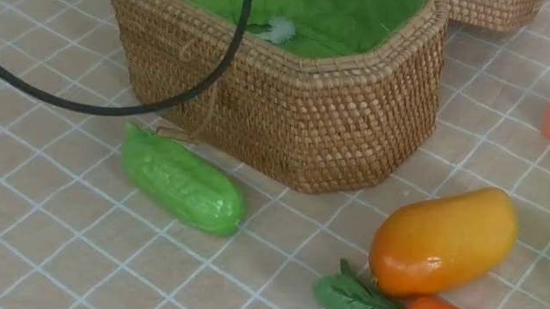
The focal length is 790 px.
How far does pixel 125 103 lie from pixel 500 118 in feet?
1.116

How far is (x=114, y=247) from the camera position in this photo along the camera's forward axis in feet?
2.027

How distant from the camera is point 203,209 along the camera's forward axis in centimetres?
59.7

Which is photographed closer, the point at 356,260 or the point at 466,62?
the point at 356,260

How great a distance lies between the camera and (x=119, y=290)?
0.587 metres

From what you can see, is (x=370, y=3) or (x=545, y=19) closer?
(x=370, y=3)

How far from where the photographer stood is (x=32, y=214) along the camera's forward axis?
2.130 ft

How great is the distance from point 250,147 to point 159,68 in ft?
0.327

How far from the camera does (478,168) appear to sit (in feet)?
2.138

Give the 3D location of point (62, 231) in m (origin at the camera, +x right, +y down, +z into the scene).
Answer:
(-0.168, 0.061, 0.634)

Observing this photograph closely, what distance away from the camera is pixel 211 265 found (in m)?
0.598

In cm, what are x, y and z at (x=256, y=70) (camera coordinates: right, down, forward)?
(-1.3, -6.0, 57.2)

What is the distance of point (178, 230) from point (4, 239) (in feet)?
0.445

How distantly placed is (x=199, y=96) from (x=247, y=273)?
15.3 cm

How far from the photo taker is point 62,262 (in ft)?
2.005

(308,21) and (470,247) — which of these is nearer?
(470,247)

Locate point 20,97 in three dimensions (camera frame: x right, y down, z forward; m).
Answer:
(-0.236, -0.052, 0.758)

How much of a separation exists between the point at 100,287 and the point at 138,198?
91 mm

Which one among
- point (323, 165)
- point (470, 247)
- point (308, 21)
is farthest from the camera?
point (308, 21)

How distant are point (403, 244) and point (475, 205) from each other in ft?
0.203

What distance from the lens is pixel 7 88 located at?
30.32 inches

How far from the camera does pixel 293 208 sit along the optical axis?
0.635m

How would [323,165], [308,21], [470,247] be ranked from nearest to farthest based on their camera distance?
1. [470,247]
2. [323,165]
3. [308,21]
